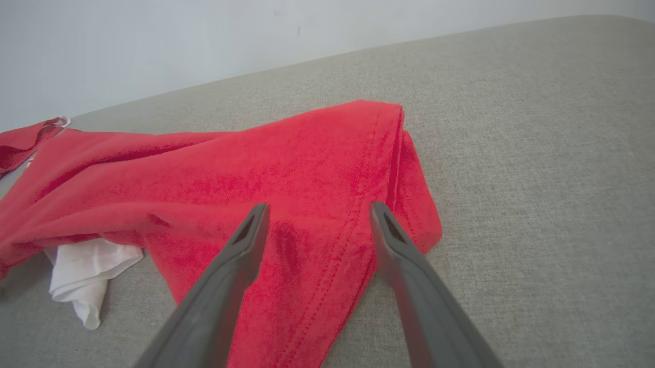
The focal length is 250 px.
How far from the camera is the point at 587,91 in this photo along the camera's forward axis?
18.8 cm

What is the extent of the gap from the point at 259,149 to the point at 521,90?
0.220 m

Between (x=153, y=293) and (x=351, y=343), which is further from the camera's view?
(x=153, y=293)

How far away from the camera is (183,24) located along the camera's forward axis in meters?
0.472

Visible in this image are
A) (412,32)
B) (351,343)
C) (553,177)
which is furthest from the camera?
(412,32)

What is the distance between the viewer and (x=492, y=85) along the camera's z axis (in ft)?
0.703

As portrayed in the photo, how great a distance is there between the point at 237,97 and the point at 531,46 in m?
0.333

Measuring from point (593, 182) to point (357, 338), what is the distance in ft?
0.542

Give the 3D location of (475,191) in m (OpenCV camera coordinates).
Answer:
(0.091, -0.007, 0.153)

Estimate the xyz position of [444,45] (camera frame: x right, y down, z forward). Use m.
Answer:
(0.136, -0.185, 0.286)

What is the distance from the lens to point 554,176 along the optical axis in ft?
0.486

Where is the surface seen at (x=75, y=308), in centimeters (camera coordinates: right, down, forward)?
(-16.9, 7.1, 15.5)

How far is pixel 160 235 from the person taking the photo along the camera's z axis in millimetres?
177

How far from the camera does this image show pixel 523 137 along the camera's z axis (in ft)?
0.559

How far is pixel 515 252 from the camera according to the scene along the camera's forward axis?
129 mm

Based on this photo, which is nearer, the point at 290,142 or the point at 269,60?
the point at 290,142

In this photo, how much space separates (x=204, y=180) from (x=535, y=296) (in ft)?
0.683

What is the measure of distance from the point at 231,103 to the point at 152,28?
376 millimetres

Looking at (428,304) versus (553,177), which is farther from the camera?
(553,177)

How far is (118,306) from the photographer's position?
0.525 feet

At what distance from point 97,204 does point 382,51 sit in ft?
1.113

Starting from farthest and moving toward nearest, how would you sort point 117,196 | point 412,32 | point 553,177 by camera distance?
1. point 412,32
2. point 117,196
3. point 553,177

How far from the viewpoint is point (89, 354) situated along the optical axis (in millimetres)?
147
